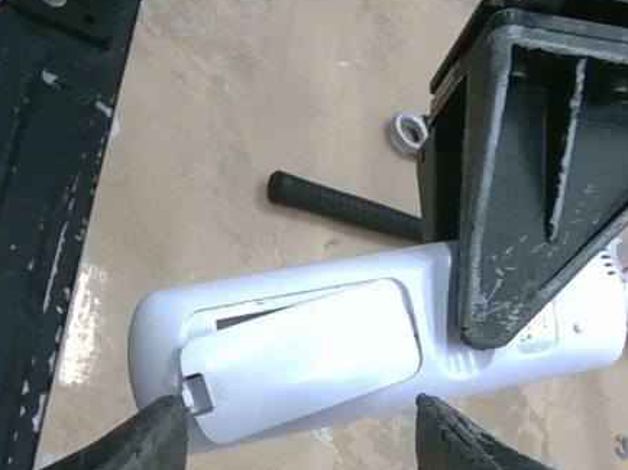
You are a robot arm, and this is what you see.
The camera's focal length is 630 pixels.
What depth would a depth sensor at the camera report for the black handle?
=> About 14.5 inches.
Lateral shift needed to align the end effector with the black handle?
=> 0.2 inches to the left.
